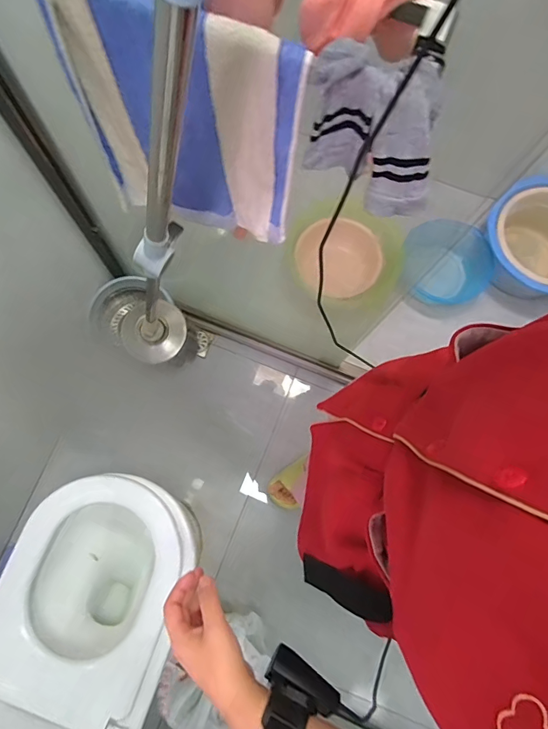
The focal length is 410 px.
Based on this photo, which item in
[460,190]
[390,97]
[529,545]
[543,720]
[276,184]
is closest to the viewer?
[543,720]

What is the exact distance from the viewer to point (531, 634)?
0.193 m

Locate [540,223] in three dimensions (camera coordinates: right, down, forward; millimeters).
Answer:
(857, -454, 1417)

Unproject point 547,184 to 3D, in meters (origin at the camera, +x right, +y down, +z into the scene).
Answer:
(0.831, -0.547, 1.344)

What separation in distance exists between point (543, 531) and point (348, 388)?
0.333 m

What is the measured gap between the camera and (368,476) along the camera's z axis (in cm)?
40.8

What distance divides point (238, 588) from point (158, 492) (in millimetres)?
515

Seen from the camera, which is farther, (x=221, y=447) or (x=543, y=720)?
(x=221, y=447)

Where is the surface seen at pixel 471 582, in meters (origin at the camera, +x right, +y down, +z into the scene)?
(0.105, 0.118, 0.226)

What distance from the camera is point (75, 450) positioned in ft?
4.227

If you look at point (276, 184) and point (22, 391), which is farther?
point (22, 391)

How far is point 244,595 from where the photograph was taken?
1.186 m

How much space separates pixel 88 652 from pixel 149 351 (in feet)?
2.341

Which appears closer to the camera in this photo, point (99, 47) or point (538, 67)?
point (99, 47)

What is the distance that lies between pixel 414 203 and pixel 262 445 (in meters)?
1.019

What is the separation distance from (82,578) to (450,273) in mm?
1358

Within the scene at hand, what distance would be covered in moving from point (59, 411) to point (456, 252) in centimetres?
134.1

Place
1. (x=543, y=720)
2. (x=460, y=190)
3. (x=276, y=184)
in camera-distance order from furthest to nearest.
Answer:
(x=460, y=190), (x=276, y=184), (x=543, y=720)

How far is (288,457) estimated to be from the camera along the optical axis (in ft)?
4.376

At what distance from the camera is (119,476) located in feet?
2.821

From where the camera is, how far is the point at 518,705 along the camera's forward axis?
18.5 cm

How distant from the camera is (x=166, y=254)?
0.550m

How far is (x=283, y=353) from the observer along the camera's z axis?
1.363 meters
